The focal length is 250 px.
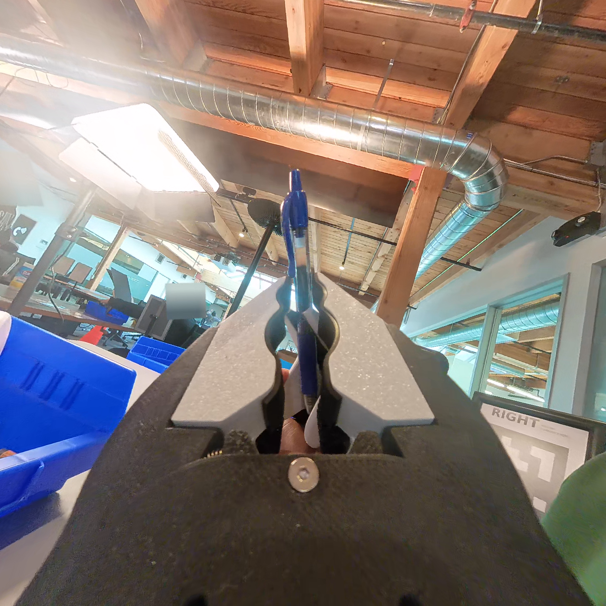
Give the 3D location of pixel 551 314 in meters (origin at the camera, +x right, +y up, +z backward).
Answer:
(2.893, -0.134, -2.963)

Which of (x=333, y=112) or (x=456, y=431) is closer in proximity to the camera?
(x=456, y=431)

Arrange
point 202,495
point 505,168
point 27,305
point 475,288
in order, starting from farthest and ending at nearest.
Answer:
1. point 475,288
2. point 505,168
3. point 27,305
4. point 202,495

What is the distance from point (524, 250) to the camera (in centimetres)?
266.4

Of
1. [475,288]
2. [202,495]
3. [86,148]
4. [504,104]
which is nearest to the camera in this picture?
[202,495]

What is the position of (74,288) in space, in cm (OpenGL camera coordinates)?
(-374.8, 23.6, -417.8)

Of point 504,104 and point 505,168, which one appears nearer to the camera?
point 505,168

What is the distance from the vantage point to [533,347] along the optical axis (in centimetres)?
404.6

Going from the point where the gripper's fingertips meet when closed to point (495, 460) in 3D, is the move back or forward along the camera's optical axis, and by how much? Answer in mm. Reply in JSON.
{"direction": "back", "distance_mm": 97}

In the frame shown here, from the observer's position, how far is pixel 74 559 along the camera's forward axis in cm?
4.3

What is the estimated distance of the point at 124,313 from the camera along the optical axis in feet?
7.891

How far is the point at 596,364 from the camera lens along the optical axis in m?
1.651

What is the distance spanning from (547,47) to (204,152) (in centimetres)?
273.6

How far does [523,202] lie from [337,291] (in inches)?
109.69

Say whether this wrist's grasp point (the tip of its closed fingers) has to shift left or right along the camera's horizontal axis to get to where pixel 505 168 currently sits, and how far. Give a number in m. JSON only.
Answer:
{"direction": "right", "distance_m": 1.364}

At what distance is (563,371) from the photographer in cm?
177.8

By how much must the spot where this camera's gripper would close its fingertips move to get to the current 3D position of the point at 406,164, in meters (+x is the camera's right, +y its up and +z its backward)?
(0.882, 1.162, -2.016)

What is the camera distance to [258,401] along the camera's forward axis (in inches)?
2.70

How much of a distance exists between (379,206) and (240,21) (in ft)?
6.322

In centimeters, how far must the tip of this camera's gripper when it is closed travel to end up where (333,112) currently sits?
211.3

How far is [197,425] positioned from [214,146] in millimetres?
3122

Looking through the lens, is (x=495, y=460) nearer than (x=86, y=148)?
Yes

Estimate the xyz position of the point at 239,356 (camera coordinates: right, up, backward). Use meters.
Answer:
(-0.020, -0.017, -0.082)

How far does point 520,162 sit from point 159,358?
283.2cm

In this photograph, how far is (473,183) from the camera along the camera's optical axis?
1792 millimetres

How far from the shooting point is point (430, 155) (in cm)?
171.8

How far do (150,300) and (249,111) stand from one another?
1.672 metres
